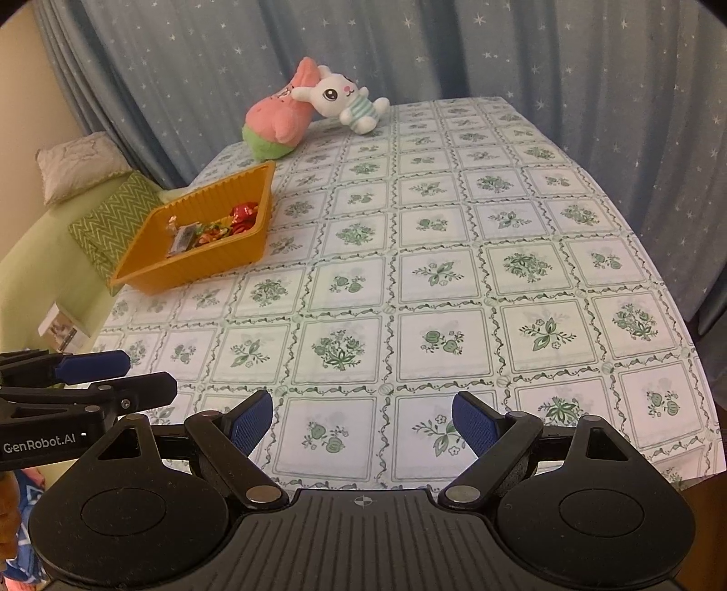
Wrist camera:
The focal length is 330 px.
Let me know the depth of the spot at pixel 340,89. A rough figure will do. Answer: About 0.58 meters from the camera.
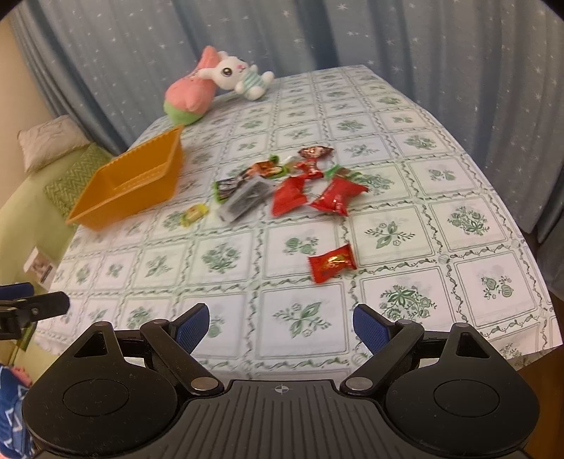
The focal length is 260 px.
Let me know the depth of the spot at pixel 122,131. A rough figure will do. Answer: About 1.25 meters from the camera.
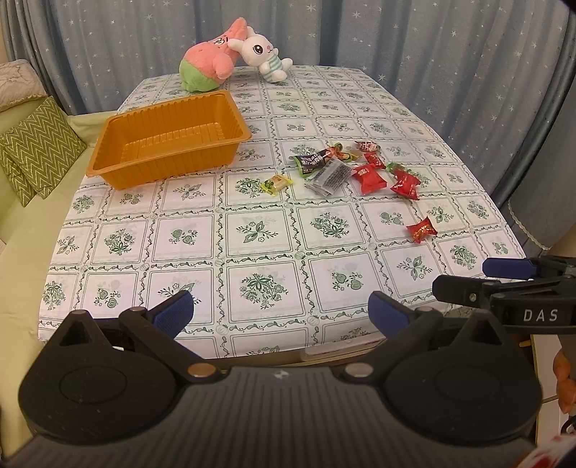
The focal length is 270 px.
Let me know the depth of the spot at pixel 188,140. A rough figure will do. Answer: About 0.50 meters from the camera.
